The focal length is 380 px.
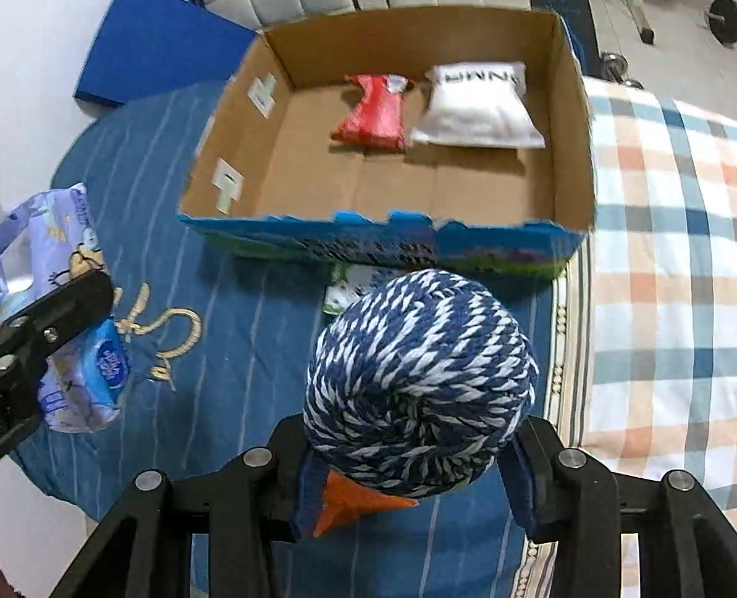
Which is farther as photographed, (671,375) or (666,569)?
(671,375)

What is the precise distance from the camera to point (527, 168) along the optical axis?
363mm

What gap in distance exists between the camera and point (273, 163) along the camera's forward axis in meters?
0.456

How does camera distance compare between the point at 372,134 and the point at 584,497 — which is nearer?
the point at 584,497

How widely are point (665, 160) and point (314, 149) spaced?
44.3 cm

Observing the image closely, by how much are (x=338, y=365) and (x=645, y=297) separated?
1.217 ft

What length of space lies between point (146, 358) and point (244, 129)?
32.0cm

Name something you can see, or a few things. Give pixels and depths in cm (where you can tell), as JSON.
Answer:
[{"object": "tissue pack", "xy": [61, 250]}, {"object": "blue-and-white yarn ball", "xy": [423, 374], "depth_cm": 7.5}, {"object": "box", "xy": [571, 115], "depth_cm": 28.2}, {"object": "plaid sheet", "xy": [689, 251], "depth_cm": 30.6}, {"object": "small packet", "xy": [349, 291]}]

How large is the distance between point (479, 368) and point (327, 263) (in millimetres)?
328

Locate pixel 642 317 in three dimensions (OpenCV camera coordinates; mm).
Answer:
(274, 20, 311)

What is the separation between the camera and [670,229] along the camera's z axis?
0.318 metres

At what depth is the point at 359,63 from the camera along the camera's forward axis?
41.4 centimetres

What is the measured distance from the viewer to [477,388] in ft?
0.247

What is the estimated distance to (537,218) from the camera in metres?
0.351

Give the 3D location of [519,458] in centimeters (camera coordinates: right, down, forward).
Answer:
(3.5, 3.9, 8.1)

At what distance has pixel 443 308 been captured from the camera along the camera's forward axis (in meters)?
0.084

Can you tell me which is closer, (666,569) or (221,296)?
(666,569)

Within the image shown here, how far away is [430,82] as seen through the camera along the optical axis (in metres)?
0.408
